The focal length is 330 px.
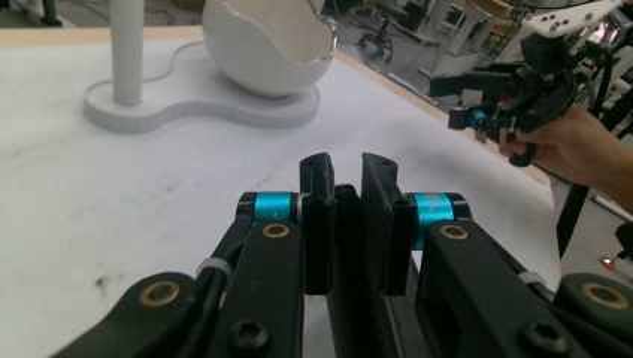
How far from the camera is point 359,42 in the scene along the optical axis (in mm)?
3189

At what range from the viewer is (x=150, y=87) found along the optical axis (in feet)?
0.939

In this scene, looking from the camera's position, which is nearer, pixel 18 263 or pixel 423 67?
pixel 18 263

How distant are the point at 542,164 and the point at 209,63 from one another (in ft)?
1.306

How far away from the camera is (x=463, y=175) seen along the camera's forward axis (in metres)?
0.404

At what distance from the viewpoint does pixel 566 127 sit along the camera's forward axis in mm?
321

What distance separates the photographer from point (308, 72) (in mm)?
314

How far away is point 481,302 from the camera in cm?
5.3

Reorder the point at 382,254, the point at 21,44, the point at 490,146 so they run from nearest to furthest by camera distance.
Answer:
the point at 382,254, the point at 21,44, the point at 490,146

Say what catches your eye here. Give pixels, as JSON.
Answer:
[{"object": "pouch", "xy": [365, 316]}]

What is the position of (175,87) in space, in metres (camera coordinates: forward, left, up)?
(0.299, 0.131, 0.085)

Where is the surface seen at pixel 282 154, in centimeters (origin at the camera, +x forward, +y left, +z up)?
(30.1, 3.1, 2.3)

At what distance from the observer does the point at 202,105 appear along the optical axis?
0.296 metres

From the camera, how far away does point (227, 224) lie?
21.8 centimetres

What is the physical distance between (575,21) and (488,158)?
22.4cm

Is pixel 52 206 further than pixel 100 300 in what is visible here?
Yes

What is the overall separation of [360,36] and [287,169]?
3.481 m

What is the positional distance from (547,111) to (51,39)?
48.3 centimetres
